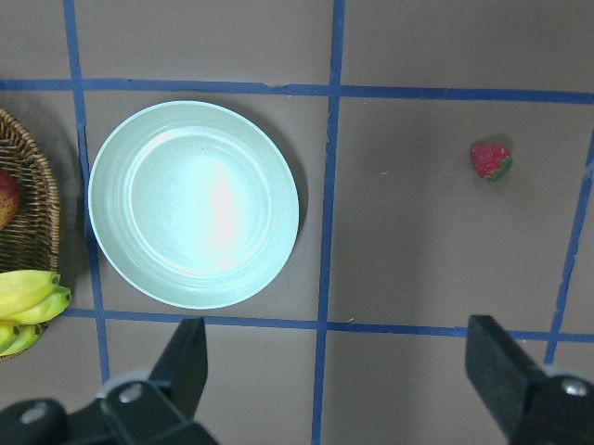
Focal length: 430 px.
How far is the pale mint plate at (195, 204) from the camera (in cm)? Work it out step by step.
Physical size: about 19.2 cm
Edge pixels: (89, 204), (297, 204)
Size in the image = 297 - 89 = 208 px
Depth = focal length * physical size / size in the image = 430 * 19.2 / 208 = 39.7 cm
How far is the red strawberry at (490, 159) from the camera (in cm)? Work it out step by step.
Physical size: about 3.2 cm
Edge pixels: (490, 145), (490, 181)
Size in the image = 181 - 145 = 36 px
Depth = focal length * physical size / size in the image = 430 * 3.2 / 36 = 38.2 cm
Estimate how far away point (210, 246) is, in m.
0.426
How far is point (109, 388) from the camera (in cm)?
48.6
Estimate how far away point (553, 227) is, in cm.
41.2
